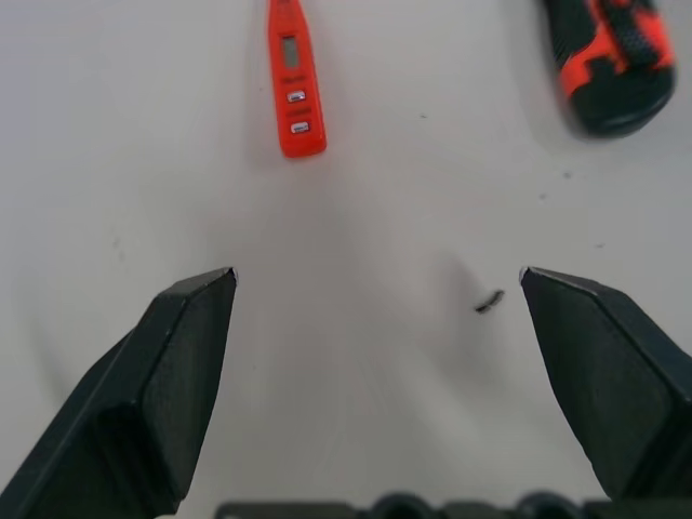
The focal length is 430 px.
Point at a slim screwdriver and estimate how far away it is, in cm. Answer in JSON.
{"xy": [291, 81], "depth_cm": 15.9}
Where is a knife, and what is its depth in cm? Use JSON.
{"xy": [612, 60], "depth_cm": 14.9}
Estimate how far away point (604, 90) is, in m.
0.148
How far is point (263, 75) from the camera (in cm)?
16.5
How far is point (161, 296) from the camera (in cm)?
7.6
